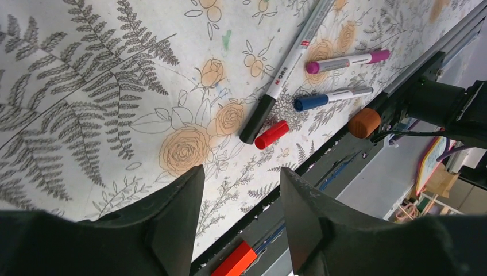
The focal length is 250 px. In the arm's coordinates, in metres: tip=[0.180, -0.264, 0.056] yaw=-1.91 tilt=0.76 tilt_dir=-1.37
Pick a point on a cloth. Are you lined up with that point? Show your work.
Cloth: at (136, 77)
Where the gripper would land if lowered straight down: (201, 142)
Error right in the picture ≈ -0.036 m
Error up in the picture ≈ 0.053 m
Picture right, in the arm's axes = (cos(yaw), sin(yaw)) = (cos(-1.91), sin(-1.91)) = (-0.333, -0.943)
Picture up, in the arm's axes = (-sin(yaw), cos(yaw)) = (0.943, -0.333)
Move = error right × picture right + error up × picture up = -0.036 × (-0.333, -0.943) + 0.053 × (0.943, -0.333) = (0.062, 0.016) m
Goal = tip + move = (0.180, -0.264) + (0.062, 0.016) = (0.242, -0.248) m
Length of the move = √(0.062² + 0.016²) = 0.064 m
Lined up (within 0.02 m)? 0.064 ≥ 0.02, so no
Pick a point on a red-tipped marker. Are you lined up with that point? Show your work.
Red-tipped marker: at (279, 129)
Where the gripper would land if lowered straight down: (201, 142)
Error right in the picture ≈ 0.069 m
Error up in the picture ≈ -0.005 m (measured parallel to the ground, though from here the point appears above the landing spot)
Picture right, in the arm's axes = (cos(yaw), sin(yaw)) = (cos(-1.91), sin(-1.91)) = (-0.333, -0.943)
Picture up, in the arm's axes = (-sin(yaw), cos(yaw)) = (0.943, -0.333)
Move = error right × picture right + error up × picture up = 0.069 × (-0.333, -0.943) + (-0.005) × (0.943, -0.333) = (-0.028, -0.063) m
Goal = tip + move = (0.180, -0.264) + (-0.028, -0.063) = (0.152, -0.327) m
Length of the move = √((-0.028)² + (-0.063)²) = 0.069 m
Lined up (within 0.02 m)? 0.069 ≥ 0.02, so no
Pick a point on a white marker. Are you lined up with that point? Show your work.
White marker: at (249, 133)
Where the gripper would land if lowered straight down: (201, 142)
Error right in the picture ≈ 0.039 m
Error up in the picture ≈ -0.003 m
Picture right, in the arm's axes = (cos(yaw), sin(yaw)) = (cos(-1.91), sin(-1.91)) = (-0.333, -0.943)
Picture up, in the arm's axes = (-sin(yaw), cos(yaw)) = (0.943, -0.333)
Move = error right × picture right + error up × picture up = 0.039 × (-0.333, -0.943) + (-0.003) × (0.943, -0.333) = (-0.016, -0.036) m
Goal = tip + move = (0.180, -0.264) + (-0.016, -0.036) = (0.164, -0.300) m
Length of the move = √((-0.016)² + (-0.036)²) = 0.039 m
Lined up (within 0.02 m)? 0.039 ≥ 0.02, so no
